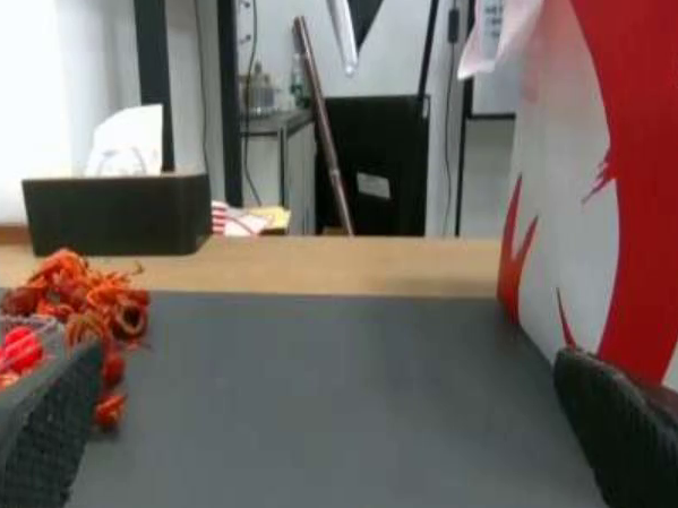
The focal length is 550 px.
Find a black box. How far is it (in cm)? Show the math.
Position in the image: (91, 215)
Edges: (27, 217), (210, 213)
Size in the image = sqrt((210 - 27)^2 + (217 - 213)^2) = 183 px
Real size ≈ 24.7 cm
Depth = focal length * real size / size in the image = 550 * 24.7 / 183 = 74.2 cm
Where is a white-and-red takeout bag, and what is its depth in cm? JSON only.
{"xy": [660, 251], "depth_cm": 26.1}
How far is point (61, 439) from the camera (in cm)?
10.5
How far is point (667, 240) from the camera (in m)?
0.257
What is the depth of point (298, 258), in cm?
70.3
